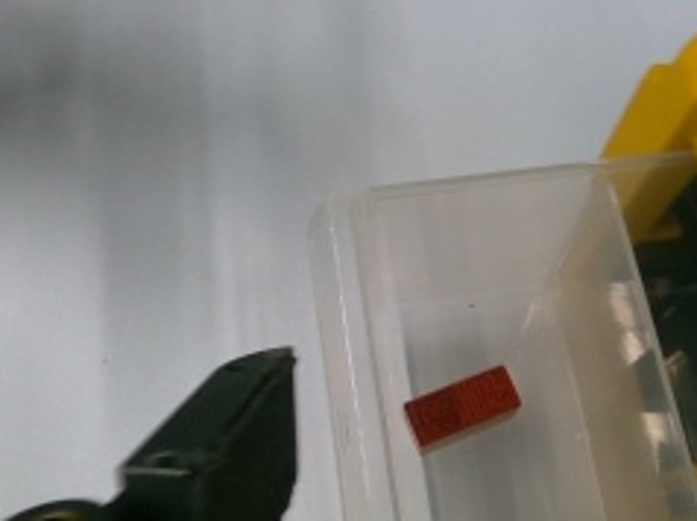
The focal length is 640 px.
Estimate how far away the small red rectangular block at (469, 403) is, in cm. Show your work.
Real span ≈ 3.6 cm
Edge pixels: (410, 429), (515, 384)
Span in the image = √((515 − 410)² + (429 − 384)²) = 114 px
Depth = focal length × real span / span in the image = 640 × 3.6 / 114 = 20.2 cm
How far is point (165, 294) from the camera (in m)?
0.254
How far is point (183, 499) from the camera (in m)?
0.068
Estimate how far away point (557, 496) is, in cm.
24.1
